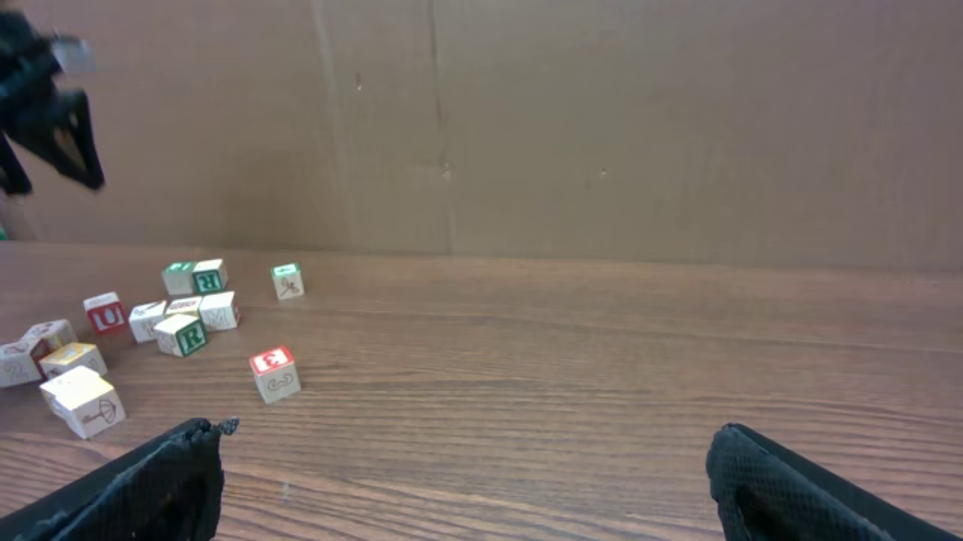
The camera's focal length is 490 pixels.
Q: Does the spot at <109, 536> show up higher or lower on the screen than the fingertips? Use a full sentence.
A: The spot at <109, 536> is lower in the photo.
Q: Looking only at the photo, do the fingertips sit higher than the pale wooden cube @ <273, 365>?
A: No.
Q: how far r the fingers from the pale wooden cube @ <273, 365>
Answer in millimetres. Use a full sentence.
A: The pale wooden cube @ <273, 365> lies roughly 346 millimeters from the fingertips.
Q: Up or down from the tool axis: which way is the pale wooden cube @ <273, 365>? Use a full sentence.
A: To aim directly at the pale wooden cube @ <273, 365>, the end effector must shift, in its own frame, down.
